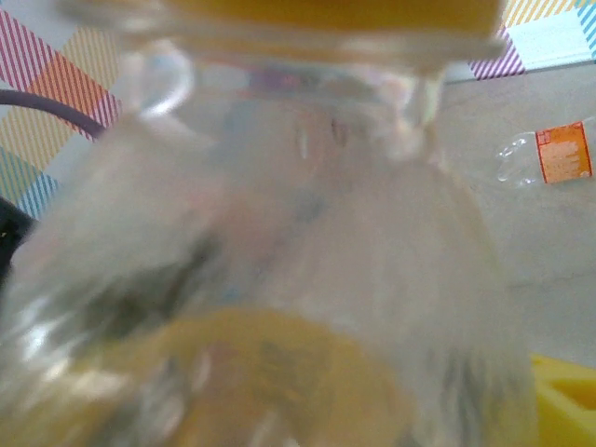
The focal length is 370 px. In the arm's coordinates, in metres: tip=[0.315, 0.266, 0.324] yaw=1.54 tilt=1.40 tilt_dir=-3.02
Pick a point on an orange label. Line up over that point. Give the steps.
Orange label: at (550, 159)
Spot straight below the gripper: below the picture
Offset right in the picture ~ 0.131 m
Offset up in the picture ~ 0.289 m
Picture right, in the arm's axes = (cos(yaw), sin(yaw)) = (cos(1.54), sin(1.54)) = (0.031, 1.000)
Picture up, in the arm's axes = (-sin(yaw), cos(yaw)) = (-1.000, 0.031)
Move = offset right * picture right + offset up * picture up = 0.131 * (0.031, 1.000) + 0.289 * (-1.000, 0.031) = (-0.285, 0.140) m
New position = tip + move = (0.315, 0.266) + (-0.285, 0.140) = (0.030, 0.406) m
Length of the move = sqrt((-0.285)**2 + 0.140**2) = 0.318 m
Already lined up (within 0.02 m)? 0.318 >= 0.02, so no
